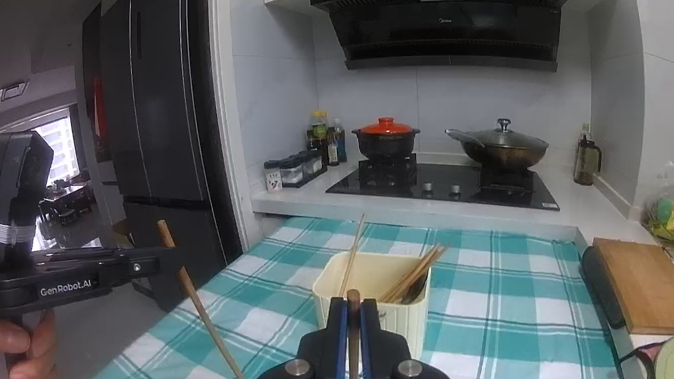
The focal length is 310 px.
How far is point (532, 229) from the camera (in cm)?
70.2
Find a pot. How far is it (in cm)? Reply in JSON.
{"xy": [500, 148], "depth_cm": 81.4}
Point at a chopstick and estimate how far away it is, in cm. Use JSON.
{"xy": [402, 280], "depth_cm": 46.0}
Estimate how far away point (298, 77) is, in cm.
120.1
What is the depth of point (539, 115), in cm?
103.7
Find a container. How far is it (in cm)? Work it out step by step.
Location: (271, 167)
Edges: (271, 160), (273, 191)
Size in the image = sqrt((273 - 271)^2 + (191 - 160)^2) = 31 px
Real size: about 10.6 cm
Depth = focal length * real size / size in the image = 310 * 10.6 / 31 = 106.0 cm
